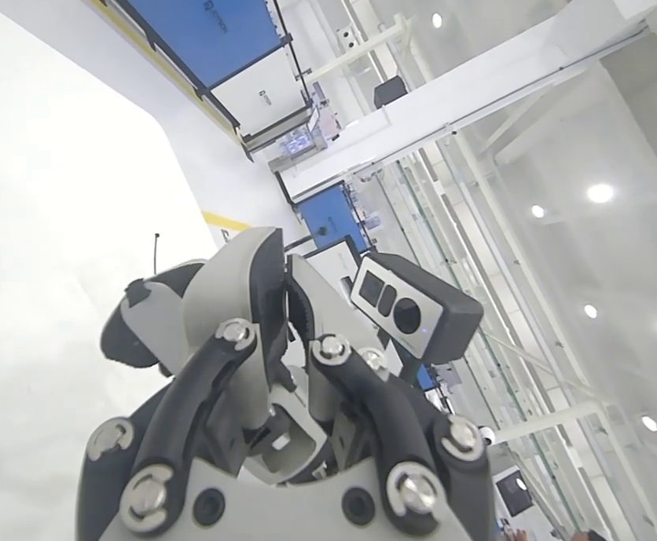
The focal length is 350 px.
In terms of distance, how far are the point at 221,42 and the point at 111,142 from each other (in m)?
1.789

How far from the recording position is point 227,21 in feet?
5.495

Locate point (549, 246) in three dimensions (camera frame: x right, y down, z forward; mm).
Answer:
(2369, -312, 4286)

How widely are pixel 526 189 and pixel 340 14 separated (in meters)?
2.846

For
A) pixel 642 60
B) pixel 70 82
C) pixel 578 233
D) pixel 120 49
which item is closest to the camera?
pixel 70 82

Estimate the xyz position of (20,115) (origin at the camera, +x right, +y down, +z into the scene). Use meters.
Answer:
(-0.295, -0.148, 0.281)

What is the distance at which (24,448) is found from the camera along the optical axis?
0.688 ft

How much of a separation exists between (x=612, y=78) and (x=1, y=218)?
13.366ft

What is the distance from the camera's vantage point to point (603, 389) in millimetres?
4455

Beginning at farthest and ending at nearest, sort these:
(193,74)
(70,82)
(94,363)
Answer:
(193,74) > (70,82) > (94,363)

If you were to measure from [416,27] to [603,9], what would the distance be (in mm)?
1943

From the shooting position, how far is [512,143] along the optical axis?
162.85 inches

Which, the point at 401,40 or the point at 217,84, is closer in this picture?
the point at 217,84

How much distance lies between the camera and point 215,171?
201.6 centimetres

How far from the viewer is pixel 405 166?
14.754ft

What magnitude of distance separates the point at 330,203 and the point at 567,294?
280.8 cm

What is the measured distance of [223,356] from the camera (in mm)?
83

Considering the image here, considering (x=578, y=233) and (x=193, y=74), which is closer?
(x=193, y=74)

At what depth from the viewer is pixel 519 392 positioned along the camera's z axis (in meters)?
4.969

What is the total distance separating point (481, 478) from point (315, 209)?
3.775 meters

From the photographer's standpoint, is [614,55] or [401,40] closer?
[614,55]

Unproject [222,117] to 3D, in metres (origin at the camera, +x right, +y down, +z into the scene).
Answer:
(-0.838, -1.200, 2.508)

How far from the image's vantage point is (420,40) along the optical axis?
398.0cm
